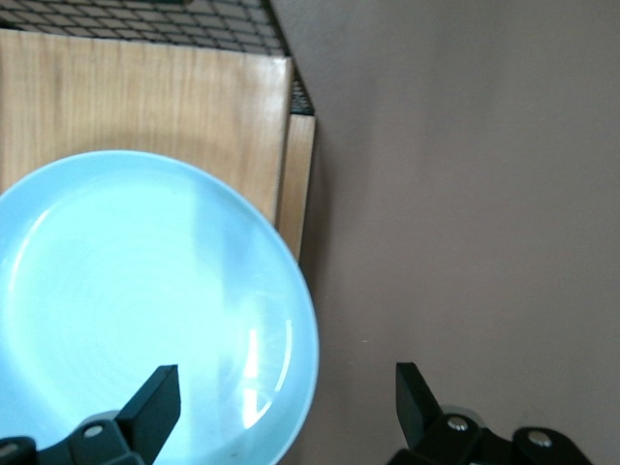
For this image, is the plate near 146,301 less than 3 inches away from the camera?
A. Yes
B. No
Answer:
B
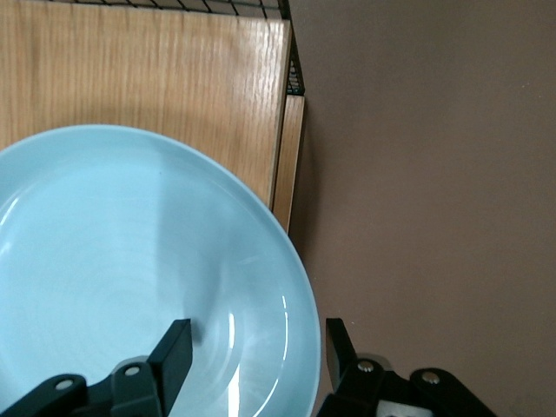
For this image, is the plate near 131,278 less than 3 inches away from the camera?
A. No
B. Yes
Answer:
A
